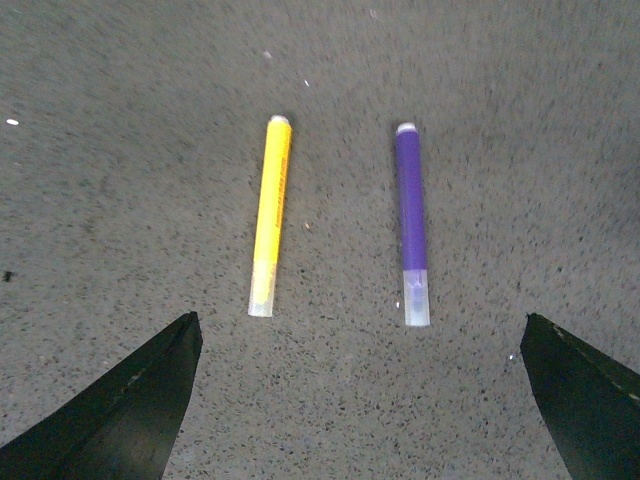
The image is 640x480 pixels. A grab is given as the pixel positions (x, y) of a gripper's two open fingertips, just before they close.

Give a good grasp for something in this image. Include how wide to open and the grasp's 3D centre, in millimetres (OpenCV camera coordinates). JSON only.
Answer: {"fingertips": [[242, 211], [300, 217]], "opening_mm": 38, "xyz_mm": [-31, -20, 257]}

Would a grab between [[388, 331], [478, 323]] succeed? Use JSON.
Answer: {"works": false, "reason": "slips"}

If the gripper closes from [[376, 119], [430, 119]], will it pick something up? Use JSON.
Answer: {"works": false, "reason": "slips"}

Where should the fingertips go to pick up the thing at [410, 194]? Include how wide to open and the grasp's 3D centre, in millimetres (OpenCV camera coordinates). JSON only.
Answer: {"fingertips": [[382, 225], [438, 223]], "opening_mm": 36, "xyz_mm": [58, -14, 255]}

